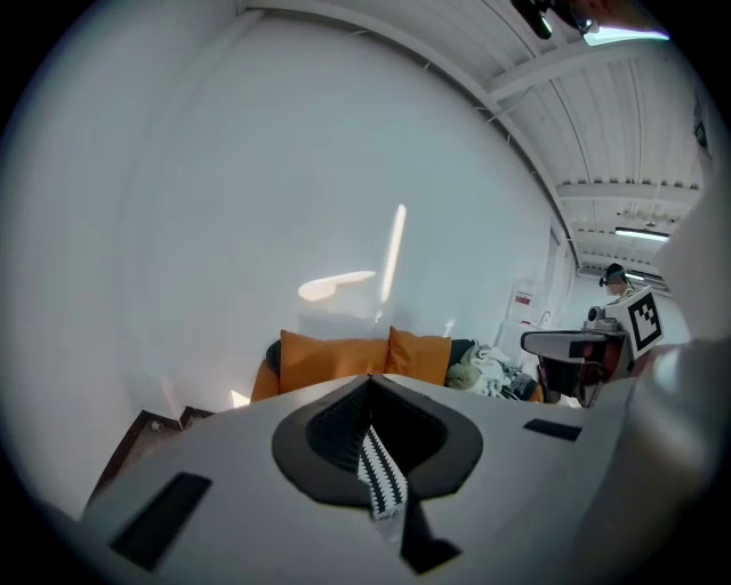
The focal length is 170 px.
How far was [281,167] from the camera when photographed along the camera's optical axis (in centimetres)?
61.3

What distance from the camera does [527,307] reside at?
133.7 cm

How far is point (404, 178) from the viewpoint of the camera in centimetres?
83.5

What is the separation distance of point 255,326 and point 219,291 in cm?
22.0

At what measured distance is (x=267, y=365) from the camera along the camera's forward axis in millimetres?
693

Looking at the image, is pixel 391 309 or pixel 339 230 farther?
pixel 391 309

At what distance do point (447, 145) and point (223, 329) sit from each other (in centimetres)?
167.1

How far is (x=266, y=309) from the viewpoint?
2.348ft

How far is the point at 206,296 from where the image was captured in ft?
1.938

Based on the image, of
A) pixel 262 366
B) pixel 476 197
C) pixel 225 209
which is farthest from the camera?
pixel 476 197

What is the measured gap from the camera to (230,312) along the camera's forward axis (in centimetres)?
65.0

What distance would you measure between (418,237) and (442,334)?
0.704 metres

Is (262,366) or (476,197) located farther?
(476,197)

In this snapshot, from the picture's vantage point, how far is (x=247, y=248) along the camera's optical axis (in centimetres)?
63.6

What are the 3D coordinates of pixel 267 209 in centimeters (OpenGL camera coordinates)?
(-42.0, 34.9, -63.6)

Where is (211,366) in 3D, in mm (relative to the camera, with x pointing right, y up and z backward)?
(-762, -367, -642)

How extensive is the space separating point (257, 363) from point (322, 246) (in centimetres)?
66.0

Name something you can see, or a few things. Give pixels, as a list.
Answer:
- striped blanket [383,481]
